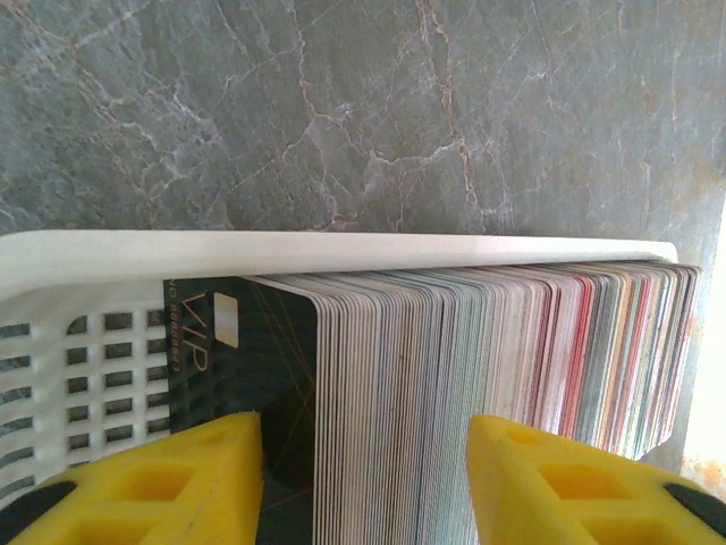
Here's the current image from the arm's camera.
* **EE-frame vertical error the white tray at (x=342, y=248) (mm; use signs: + is down):** -34
* **approach-axis distance from fingertips to the white tray at (x=342, y=248) (mm):** 20
* **the credit cards at (x=477, y=363) depth from viewpoint (mm):** 106
* **end effector lateral offset to the credit cards at (x=477, y=363) (mm; count right as positive):** 26
* **wrist image vertical delta from the gripper axis to the credit cards at (x=477, y=363) (mm; count down as positive):** -6
